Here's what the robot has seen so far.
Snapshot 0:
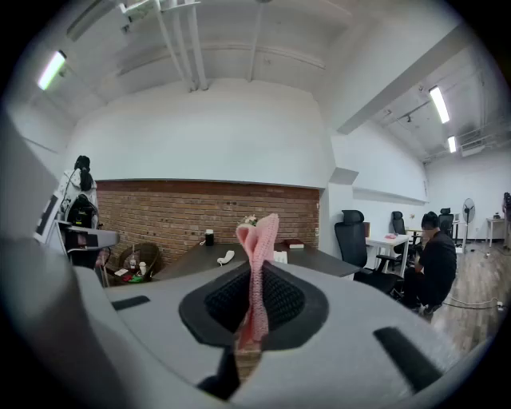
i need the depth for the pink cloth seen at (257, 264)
0.10 meters

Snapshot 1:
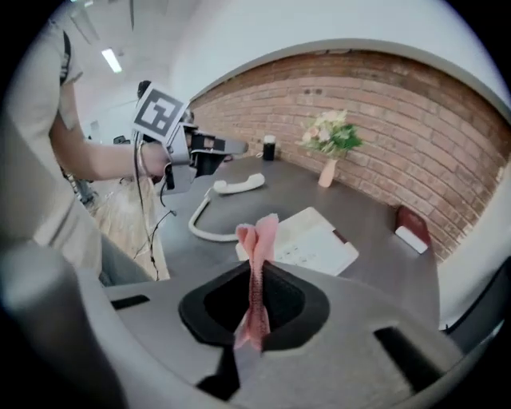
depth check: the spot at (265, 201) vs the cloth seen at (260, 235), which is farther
the spot at (265, 201)

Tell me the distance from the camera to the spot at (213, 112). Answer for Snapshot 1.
1.33 meters

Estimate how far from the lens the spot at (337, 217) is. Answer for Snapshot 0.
1.26 meters

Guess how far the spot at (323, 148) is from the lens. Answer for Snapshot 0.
1.36 meters

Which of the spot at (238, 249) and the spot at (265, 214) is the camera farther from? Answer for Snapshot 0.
the spot at (265, 214)

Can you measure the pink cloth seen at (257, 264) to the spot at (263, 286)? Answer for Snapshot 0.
0.02 meters

